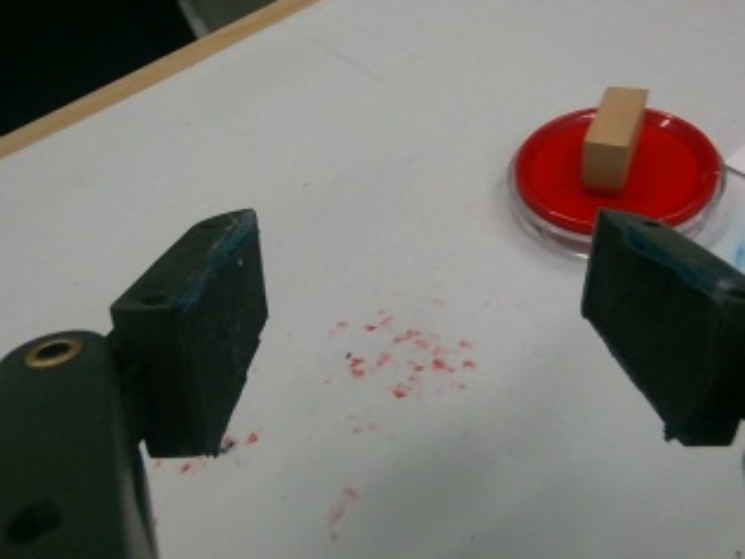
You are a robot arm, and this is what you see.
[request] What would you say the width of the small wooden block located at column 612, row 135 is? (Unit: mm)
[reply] 17 mm
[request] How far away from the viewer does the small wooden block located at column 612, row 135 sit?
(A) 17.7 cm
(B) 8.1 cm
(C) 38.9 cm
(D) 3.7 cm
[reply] A
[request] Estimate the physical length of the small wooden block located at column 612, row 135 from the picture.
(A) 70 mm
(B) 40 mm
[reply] B
